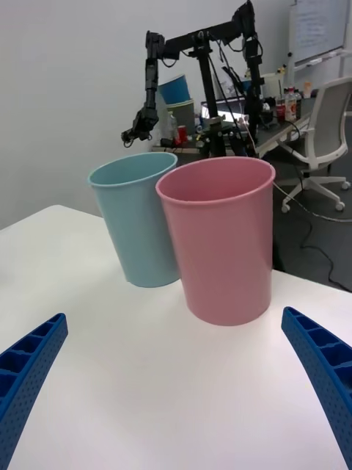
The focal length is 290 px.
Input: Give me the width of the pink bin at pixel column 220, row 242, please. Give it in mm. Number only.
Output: 144
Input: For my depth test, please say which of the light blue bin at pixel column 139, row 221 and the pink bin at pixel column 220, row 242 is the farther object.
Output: light blue bin
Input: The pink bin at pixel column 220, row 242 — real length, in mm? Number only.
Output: 263
